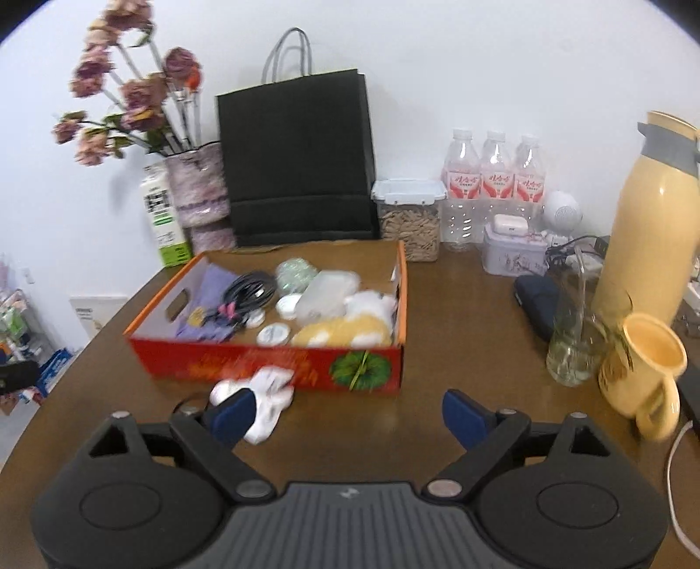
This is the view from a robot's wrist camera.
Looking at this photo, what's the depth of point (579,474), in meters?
~0.051 meters
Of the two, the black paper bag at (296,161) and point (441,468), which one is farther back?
the black paper bag at (296,161)
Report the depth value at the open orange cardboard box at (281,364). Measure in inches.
~12.2 inches
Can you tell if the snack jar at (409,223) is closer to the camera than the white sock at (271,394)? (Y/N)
N
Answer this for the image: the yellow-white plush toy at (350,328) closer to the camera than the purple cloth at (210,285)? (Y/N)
Y
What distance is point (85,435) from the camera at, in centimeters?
~28.9 centimeters
